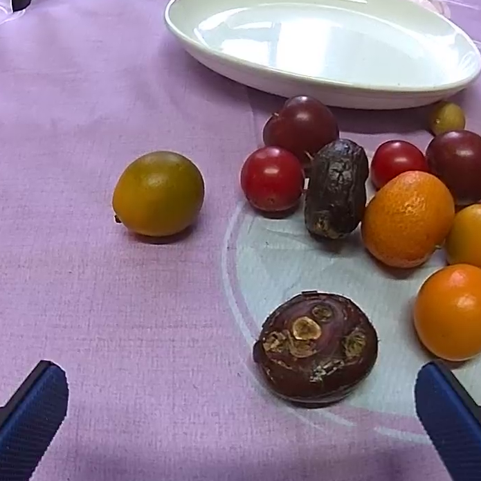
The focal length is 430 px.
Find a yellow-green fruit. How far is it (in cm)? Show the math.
Location: (160, 193)
Opposite edges: (113, 194), (203, 194)
Apparent size = 203 - 113 = 90 px
Real size ≈ 3.9 cm
Depth = focal length × real size / apparent size = 430 × 3.9 / 90 = 18.6 cm
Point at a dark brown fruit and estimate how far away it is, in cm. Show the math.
Location: (317, 346)
Opposite edges: (273, 390), (356, 306)
Apparent size = √((356 - 273)² + (390 - 306)²) = 118 px
Real size ≈ 4.1 cm
Depth = focal length × real size / apparent size = 430 × 4.1 / 118 = 14.9 cm
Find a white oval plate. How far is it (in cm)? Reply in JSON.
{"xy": [340, 43], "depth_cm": 32.4}
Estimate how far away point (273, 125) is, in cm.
21.1
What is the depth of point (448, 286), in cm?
14.4
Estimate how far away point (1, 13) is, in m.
0.413
